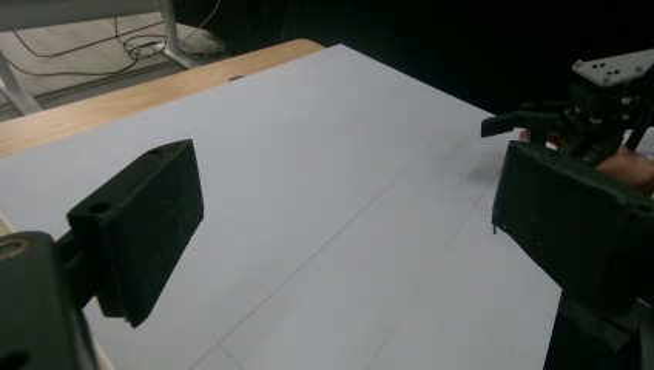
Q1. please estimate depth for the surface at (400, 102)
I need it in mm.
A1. It's about 568 mm away.

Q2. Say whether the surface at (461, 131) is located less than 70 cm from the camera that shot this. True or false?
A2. true

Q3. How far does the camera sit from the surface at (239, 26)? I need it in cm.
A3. Somewhere near 192.9 cm.

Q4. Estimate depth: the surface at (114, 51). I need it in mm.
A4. About 1920 mm.

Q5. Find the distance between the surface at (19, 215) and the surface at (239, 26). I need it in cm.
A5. ~191.3 cm

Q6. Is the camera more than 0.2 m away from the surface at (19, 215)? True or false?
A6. true

